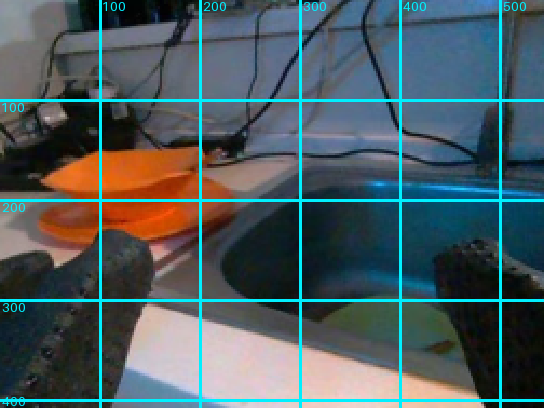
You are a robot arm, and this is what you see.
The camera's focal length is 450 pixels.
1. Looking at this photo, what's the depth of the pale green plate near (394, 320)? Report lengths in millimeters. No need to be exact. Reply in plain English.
Somewhere near 564mm.
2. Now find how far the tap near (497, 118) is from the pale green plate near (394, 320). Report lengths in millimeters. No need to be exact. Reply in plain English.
The distance is about 282mm.
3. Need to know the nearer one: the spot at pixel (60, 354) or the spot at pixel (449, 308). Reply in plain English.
The closer one is the spot at pixel (60, 354).
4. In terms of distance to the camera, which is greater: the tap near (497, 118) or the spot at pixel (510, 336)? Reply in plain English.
The farther one is the tap near (497, 118).
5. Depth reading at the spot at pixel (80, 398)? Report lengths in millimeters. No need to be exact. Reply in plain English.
Estimated at 67mm.
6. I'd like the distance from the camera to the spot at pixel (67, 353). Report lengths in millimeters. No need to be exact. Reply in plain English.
Close to 63mm.
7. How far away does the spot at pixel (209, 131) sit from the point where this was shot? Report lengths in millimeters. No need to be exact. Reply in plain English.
Estimated at 839mm.
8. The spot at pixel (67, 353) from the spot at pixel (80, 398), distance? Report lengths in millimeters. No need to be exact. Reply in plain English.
I'd say 9mm.
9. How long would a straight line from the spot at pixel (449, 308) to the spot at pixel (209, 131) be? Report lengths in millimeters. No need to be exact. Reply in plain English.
It's about 776mm.
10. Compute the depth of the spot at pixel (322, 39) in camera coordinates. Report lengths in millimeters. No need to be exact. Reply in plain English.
About 662mm.
